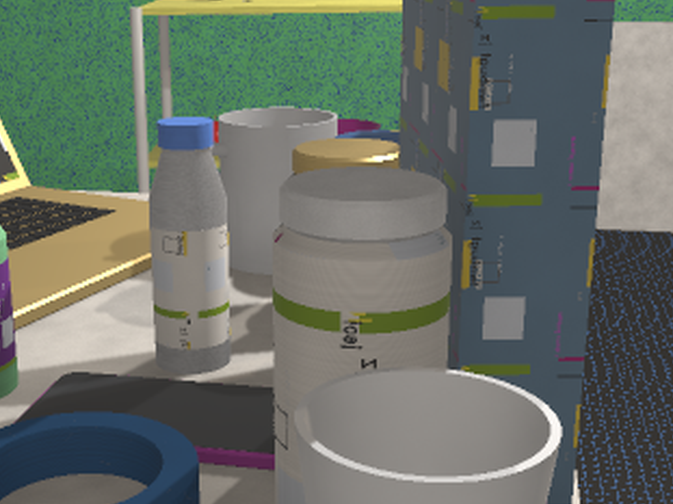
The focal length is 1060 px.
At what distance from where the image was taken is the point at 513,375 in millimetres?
434

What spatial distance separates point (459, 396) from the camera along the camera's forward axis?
1.144 feet

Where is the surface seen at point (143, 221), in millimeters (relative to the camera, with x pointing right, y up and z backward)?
(-157, 25, -849)

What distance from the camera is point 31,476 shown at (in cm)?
45.9

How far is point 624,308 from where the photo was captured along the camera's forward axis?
9.322 ft

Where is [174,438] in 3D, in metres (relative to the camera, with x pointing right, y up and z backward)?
(-0.071, -0.081, -0.454)

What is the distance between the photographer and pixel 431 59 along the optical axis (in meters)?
0.485

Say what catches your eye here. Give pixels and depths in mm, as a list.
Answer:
- bottle [189, 249]: 561 mm

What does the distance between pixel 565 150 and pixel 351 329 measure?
11.1cm

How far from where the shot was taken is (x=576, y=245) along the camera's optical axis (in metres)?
0.420

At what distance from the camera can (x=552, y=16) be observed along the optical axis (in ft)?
1.293

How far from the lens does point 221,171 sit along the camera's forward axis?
0.762 meters
